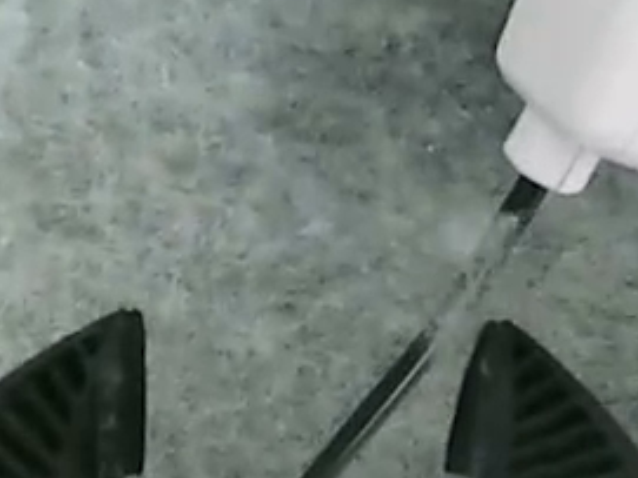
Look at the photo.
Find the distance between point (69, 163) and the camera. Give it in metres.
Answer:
0.148 m
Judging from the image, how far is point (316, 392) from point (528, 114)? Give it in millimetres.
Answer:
59 mm
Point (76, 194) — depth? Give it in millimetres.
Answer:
151 mm
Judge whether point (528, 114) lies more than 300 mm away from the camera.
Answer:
no
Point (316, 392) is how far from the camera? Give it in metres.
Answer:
0.169 m
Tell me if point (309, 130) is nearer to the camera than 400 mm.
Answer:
yes
